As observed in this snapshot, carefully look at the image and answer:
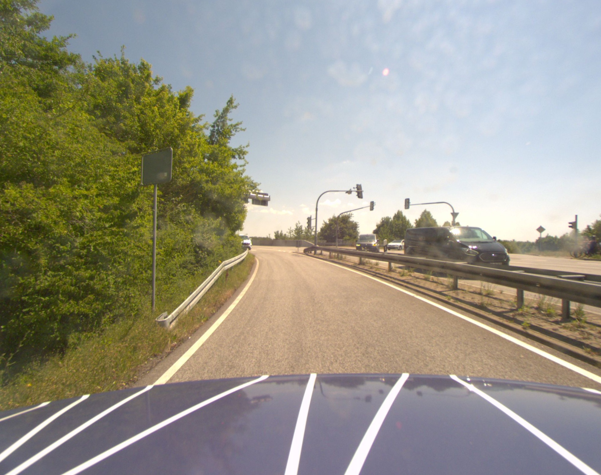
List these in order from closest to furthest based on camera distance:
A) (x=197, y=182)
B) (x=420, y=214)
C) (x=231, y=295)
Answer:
(x=231, y=295), (x=197, y=182), (x=420, y=214)

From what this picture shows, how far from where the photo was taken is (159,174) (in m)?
5.37

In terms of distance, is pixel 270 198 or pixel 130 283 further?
pixel 270 198

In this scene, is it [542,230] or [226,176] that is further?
[542,230]

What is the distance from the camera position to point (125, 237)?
4821 millimetres

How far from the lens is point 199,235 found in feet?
36.9

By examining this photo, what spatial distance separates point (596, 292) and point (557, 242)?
3454 inches

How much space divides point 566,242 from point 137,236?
90777 millimetres

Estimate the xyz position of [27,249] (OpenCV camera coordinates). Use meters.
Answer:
(-3.67, 0.16, 3.88)

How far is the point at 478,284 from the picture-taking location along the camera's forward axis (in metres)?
5.47

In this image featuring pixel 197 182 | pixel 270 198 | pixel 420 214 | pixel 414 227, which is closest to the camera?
pixel 197 182

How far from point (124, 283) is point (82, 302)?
0.80m

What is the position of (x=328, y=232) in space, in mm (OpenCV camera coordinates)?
(5441, -1007, 51080)

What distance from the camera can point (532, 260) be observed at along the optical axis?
17.3 meters

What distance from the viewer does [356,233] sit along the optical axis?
52.2 m

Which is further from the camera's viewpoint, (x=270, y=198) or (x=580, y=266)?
(x=270, y=198)

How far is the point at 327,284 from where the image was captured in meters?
9.41

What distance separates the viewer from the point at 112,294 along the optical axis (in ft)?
15.7

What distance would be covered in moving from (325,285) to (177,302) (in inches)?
180

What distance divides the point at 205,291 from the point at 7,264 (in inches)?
155

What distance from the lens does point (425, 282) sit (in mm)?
8687

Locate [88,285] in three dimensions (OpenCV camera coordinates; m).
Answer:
(-3.00, 0.69, 4.03)

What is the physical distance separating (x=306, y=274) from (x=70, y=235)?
894 cm
